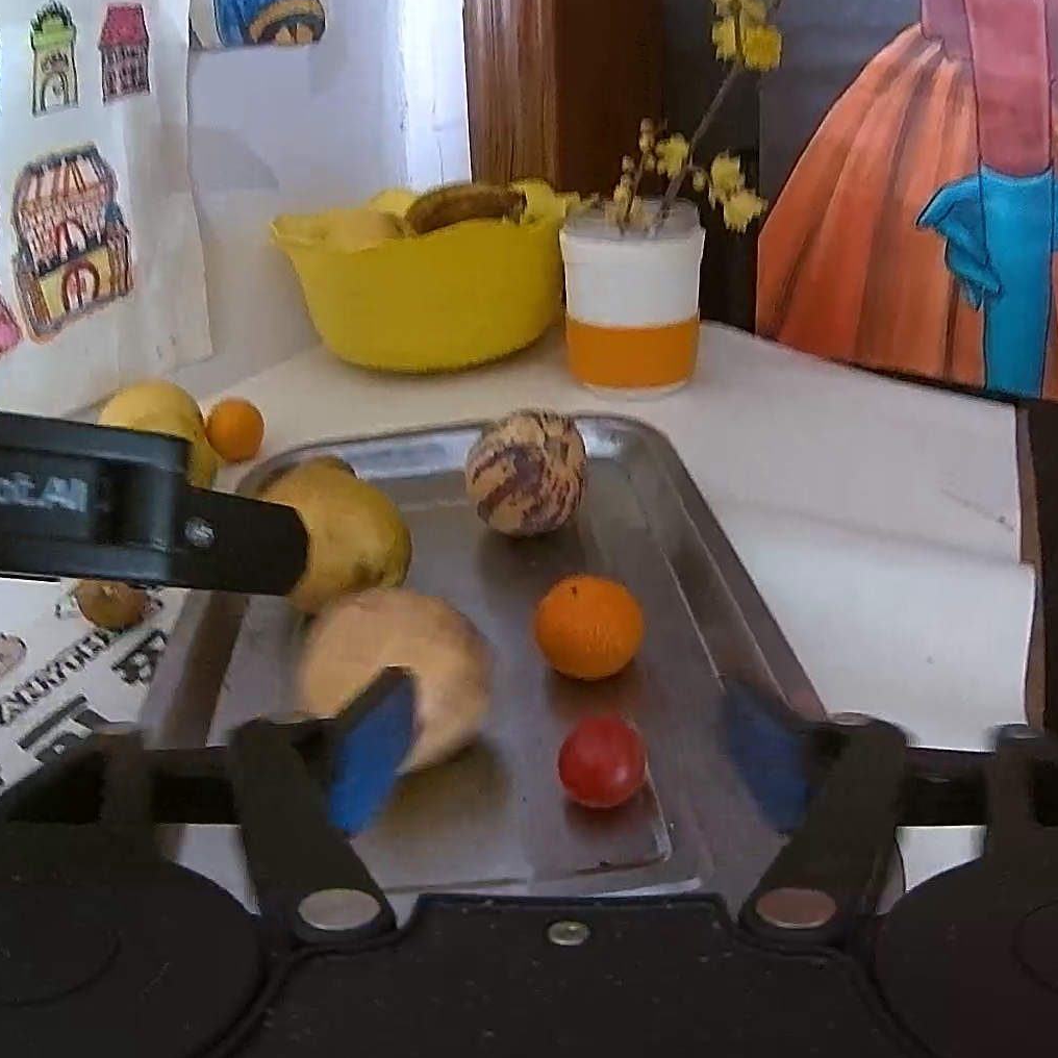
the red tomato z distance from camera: 8 inches
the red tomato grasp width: 1 inch
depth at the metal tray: 12 inches
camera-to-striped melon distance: 7 inches
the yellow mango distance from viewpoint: 10 inches
